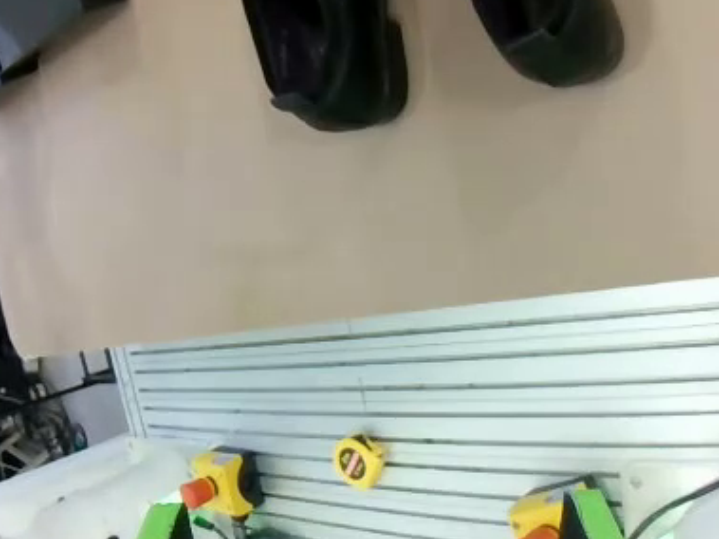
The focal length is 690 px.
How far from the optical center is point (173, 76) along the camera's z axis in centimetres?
65.6

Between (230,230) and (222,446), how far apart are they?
42.3 centimetres

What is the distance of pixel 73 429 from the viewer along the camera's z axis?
297.0 cm

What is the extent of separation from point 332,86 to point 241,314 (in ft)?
0.94

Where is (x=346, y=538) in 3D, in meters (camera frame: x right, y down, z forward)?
(-0.017, 0.340, 0.830)

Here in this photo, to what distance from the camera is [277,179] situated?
1.957ft

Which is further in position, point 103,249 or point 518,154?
point 103,249

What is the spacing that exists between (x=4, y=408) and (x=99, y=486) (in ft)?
7.16

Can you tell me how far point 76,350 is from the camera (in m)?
0.88

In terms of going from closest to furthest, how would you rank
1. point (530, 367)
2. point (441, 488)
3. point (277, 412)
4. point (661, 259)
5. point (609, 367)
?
point (661, 259) → point (609, 367) → point (530, 367) → point (441, 488) → point (277, 412)

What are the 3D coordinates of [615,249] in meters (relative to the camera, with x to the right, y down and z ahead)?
(0.166, -0.014, 0.427)

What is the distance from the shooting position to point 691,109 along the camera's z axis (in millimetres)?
379

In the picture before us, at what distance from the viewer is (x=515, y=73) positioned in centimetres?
44.8

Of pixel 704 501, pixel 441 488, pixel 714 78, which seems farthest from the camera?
pixel 441 488

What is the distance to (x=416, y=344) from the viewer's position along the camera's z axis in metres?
0.71

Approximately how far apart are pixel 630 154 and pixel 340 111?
192 millimetres

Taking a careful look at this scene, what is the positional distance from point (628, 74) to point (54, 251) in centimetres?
75.3

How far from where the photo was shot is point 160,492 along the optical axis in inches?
36.51

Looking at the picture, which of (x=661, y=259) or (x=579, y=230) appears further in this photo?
(x=579, y=230)

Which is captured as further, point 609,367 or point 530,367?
point 530,367

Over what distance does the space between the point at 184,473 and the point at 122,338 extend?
0.874 ft

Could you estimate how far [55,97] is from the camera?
0.80 metres

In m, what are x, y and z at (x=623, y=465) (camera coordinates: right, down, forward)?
(0.243, 0.178, 0.585)
